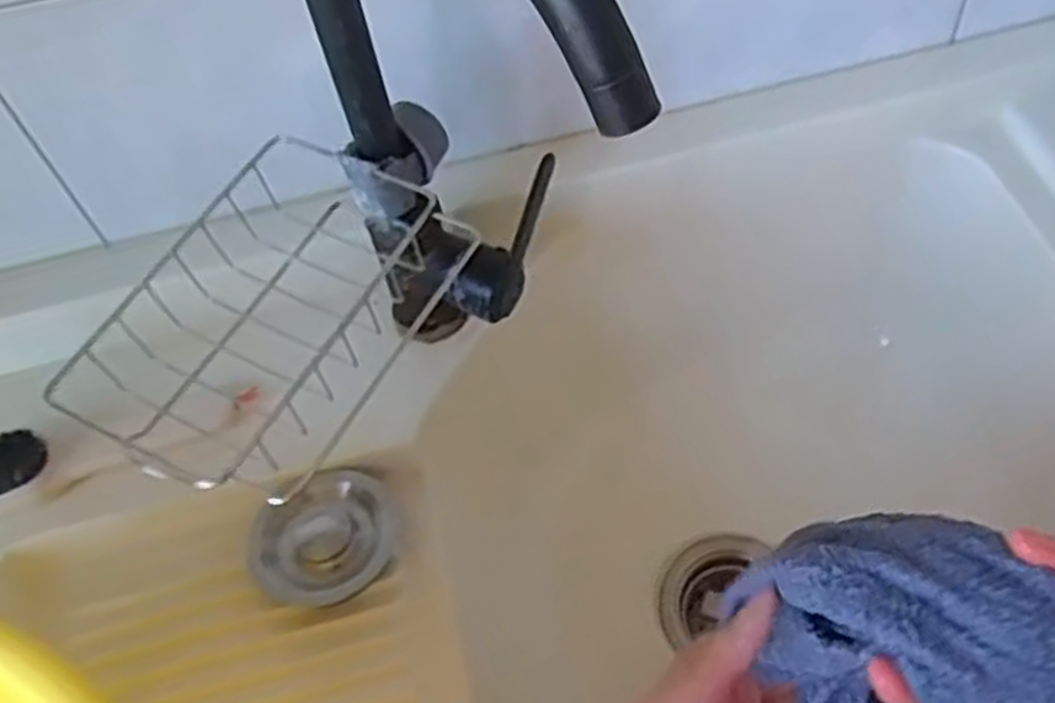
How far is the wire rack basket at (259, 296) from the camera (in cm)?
47.5
